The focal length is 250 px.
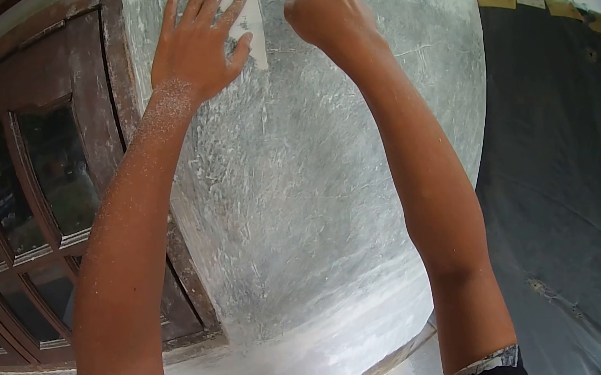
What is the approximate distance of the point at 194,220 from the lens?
32.7 centimetres

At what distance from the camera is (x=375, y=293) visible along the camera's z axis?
641 mm

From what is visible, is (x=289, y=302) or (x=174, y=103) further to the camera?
(x=289, y=302)

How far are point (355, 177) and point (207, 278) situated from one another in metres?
0.306

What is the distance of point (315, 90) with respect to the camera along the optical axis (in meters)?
0.350

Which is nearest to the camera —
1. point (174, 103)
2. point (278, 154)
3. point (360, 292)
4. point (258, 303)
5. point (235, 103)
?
point (174, 103)

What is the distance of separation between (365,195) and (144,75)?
414mm

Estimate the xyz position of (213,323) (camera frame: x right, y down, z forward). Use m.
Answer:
(-0.175, 0.283, 0.447)

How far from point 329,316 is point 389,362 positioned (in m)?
0.998

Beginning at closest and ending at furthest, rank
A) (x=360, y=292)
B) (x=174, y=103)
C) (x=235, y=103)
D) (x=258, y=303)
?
(x=174, y=103)
(x=235, y=103)
(x=258, y=303)
(x=360, y=292)

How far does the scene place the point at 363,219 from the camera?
495 millimetres

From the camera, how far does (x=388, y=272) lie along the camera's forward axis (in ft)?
2.052

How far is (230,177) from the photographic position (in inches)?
13.05

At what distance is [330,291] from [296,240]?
0.630ft

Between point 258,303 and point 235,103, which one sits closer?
point 235,103

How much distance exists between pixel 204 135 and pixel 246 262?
8.51 inches

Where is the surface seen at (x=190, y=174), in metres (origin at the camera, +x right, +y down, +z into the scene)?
(-0.141, -0.018, 0.302)

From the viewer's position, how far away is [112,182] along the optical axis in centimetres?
16.0

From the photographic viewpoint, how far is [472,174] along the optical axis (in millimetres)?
705

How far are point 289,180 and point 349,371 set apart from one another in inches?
38.05

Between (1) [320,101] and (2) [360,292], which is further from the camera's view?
(2) [360,292]

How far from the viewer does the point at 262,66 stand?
29.9 cm

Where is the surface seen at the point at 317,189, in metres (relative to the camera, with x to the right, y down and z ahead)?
(0.027, 0.004, 0.413)
